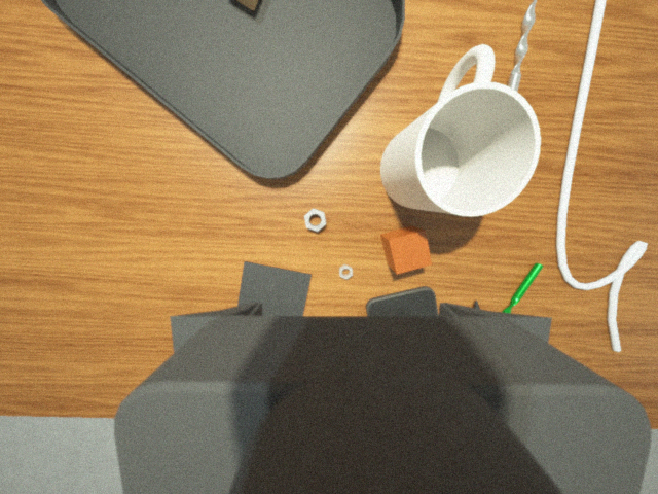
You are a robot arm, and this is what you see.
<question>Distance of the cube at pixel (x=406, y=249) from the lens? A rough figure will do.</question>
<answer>0.22 m</answer>
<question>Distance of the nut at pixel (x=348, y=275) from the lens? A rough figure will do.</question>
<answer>0.26 m</answer>
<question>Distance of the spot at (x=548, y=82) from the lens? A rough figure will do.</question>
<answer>0.23 m</answer>
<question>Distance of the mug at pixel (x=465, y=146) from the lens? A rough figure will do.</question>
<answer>0.22 m</answer>
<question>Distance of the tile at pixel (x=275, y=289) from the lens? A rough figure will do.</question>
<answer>0.26 m</answer>
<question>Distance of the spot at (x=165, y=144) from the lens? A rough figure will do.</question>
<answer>0.23 m</answer>
